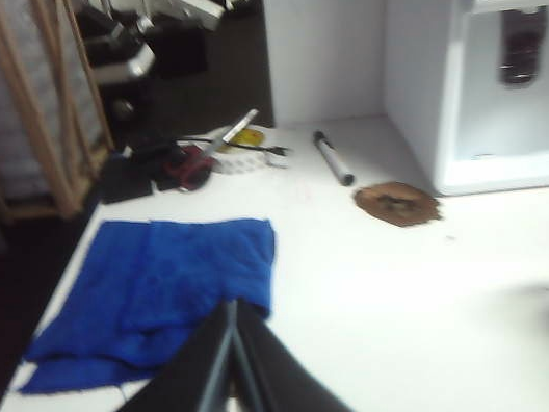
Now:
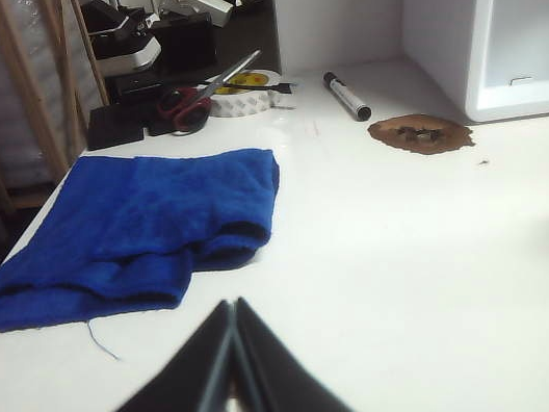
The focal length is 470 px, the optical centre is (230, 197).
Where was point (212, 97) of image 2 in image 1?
[214, 155]
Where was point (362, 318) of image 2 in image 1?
[345, 388]
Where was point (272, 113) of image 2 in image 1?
[268, 172]
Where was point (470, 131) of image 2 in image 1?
[439, 204]
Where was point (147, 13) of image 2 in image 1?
[138, 15]
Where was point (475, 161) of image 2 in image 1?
[443, 236]
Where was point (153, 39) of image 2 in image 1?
[146, 46]
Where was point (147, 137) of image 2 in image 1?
[156, 193]
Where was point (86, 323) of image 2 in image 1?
[120, 388]
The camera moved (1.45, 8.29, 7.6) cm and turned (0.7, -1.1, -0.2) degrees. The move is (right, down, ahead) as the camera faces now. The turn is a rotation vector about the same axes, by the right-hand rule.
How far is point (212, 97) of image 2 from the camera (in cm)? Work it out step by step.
In image 1: (214, 155)
Lens distortion: small
Corrected for the turn = (214, 155) rotated by (-0.7, 1.1, 0.2) degrees = (223, 161)
Parallax in y = 161 − 97 = 64 px
Pixels from centre = 161 − 197 = -36 px
Depth = (focal length × move down − pixels from centre × move ahead) / parallax = (470 × 8.29 − (-36) × 7.6) / 64 = (3896.3 − (-273.6)) / 64 = 4169.9 / 64 = 65.2 cm
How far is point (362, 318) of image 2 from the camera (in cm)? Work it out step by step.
In image 1: (345, 388)
Lens distortion: small
Corrected for the turn = (345, 388) rotated by (-0.7, 1.1, 0.2) degrees = (355, 396)
Parallax in y = 396 − 318 = 78 px
Pixels from centre = 396 − 197 = 199 px
Depth = (focal length × move down − pixels from centre × move ahead) / parallax = (470 × 8.29 − 199 × 7.6) / 78 = (3896.3 − 1512.4) / 78 = 2383.9 / 78 = 30.6 cm
